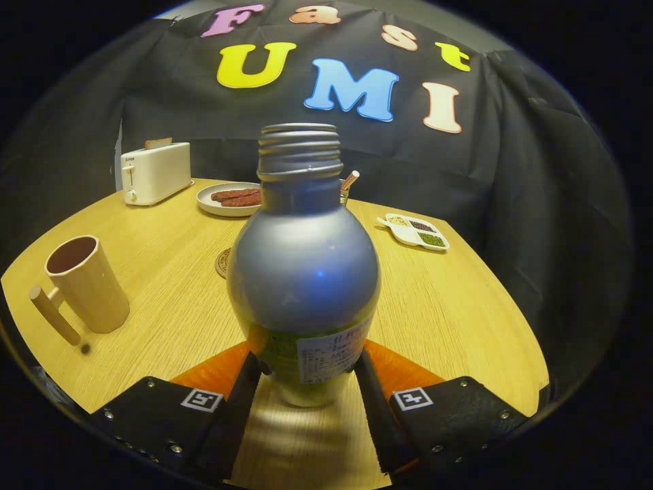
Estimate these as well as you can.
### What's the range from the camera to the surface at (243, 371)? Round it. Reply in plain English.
The surface at (243, 371) sits 9 cm from the camera.

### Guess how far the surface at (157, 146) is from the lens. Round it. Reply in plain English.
In this image, the depth of the surface at (157, 146) is roughly 46 cm.

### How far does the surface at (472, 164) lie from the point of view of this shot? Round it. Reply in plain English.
From the viewpoint of this photo, the surface at (472, 164) is 69 cm away.

